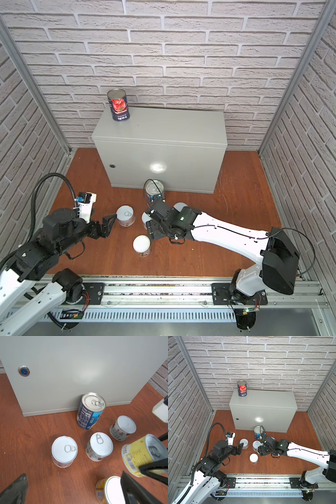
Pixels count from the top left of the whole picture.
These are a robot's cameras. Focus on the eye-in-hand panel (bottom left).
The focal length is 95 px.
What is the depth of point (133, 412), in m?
0.494
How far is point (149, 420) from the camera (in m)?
0.483
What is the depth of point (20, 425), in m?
0.354
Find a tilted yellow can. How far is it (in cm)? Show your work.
Pixel: (138, 456)
Endpoints: (126, 467), (160, 440)
Size in the image = √((160 - 126)² + (467 - 440)²) = 43 px
Actual size ≈ 9.5 cm
Distance from the camera = focal length · actual size / size in the image = 95 · 9.5 / 43 = 21.0 cm
